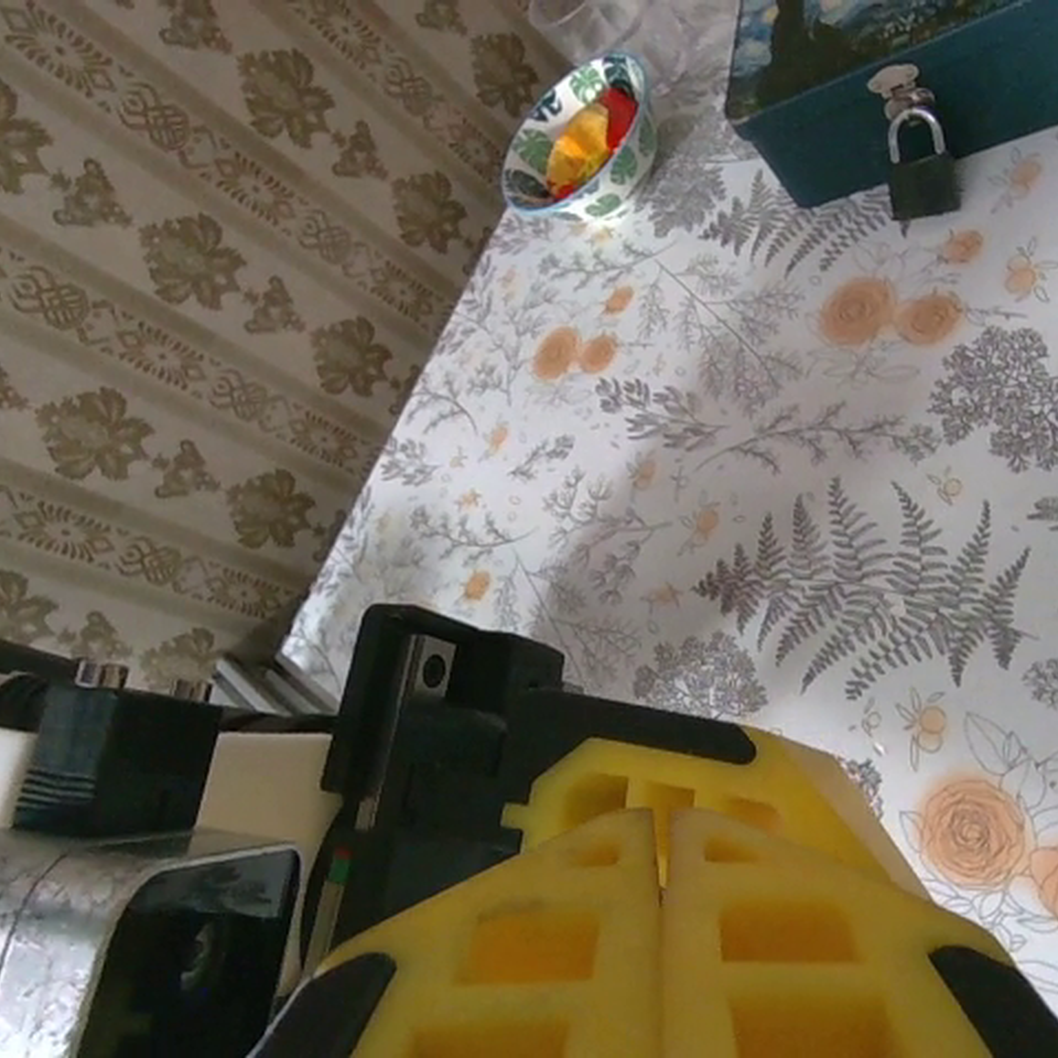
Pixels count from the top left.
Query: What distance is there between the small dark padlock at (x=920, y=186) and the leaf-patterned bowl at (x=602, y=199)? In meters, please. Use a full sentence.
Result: The real-world distance between the small dark padlock at (x=920, y=186) and the leaf-patterned bowl at (x=602, y=199) is approximately 0.215 m.
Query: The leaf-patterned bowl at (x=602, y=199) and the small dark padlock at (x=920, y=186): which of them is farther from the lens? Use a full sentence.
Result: Of the leaf-patterned bowl at (x=602, y=199) and the small dark padlock at (x=920, y=186), the one farther from the camera is the leaf-patterned bowl.
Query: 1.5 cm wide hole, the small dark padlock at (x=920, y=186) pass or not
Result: no
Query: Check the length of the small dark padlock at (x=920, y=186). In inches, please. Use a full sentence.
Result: At its longest, the small dark padlock at (x=920, y=186) measures roughly 2.0 in.
